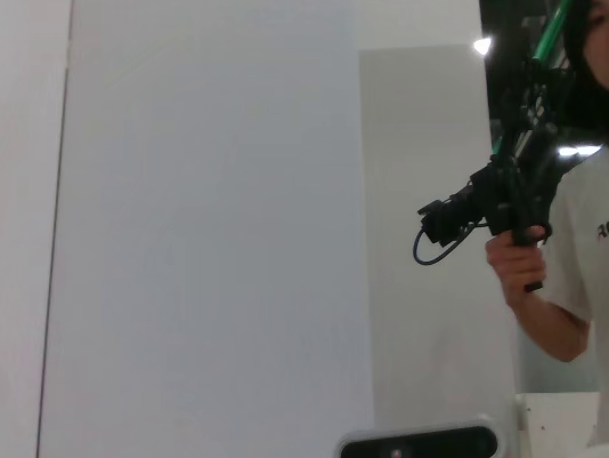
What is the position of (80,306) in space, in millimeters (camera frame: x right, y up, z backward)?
(-275, -96, -861)

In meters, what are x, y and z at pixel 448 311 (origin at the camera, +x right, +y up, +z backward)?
(0.365, -0.208, -1.755)

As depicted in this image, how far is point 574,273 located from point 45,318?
2.726ft

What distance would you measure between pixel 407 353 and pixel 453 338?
0.121 metres

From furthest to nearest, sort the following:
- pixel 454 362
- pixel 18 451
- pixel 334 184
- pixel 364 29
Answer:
pixel 364 29 → pixel 454 362 → pixel 334 184 → pixel 18 451

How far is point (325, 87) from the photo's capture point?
37.68 inches

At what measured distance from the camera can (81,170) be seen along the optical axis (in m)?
0.916

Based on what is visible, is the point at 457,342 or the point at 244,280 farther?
the point at 457,342

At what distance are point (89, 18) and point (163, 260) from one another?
0.369 meters

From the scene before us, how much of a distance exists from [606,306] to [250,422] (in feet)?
2.065

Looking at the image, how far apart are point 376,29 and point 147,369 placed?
4.871ft

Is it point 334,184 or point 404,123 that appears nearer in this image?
point 334,184

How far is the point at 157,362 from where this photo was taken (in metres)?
0.840

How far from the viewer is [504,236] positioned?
0.958 metres

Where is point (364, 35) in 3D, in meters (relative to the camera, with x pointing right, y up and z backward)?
(0.176, 0.567, -2.047)

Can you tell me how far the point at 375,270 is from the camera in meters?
1.805

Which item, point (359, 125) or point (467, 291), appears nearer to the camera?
point (359, 125)

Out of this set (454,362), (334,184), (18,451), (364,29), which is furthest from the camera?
(364,29)

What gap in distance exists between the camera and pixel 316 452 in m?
0.807

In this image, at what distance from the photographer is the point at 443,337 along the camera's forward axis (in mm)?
1735

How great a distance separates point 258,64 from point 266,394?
44.8cm

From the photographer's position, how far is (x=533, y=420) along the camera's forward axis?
1.715 m

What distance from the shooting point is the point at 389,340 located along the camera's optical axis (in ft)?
5.698
